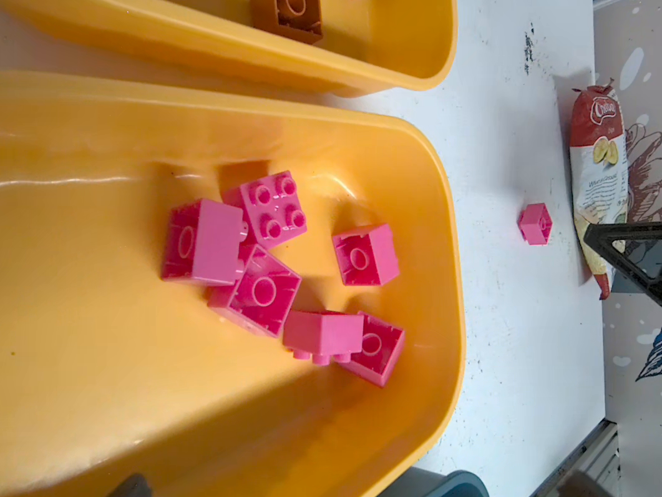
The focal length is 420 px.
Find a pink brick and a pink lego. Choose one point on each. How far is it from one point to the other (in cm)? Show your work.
Pink brick: at (204, 236), depth ≈ 17.0 cm
Pink lego: at (367, 259), depth ≈ 25.3 cm
Gap across the image ≈ 6.9 cm
Depth gap = 25.3 - 17.0 = 8.3 cm
Total distance = √(gap across the image² + depth gap²) = √(6.9² + 8.3²) = 10.8 cm
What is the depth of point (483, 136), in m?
0.42
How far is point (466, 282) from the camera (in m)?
0.39
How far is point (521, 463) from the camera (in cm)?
46.4
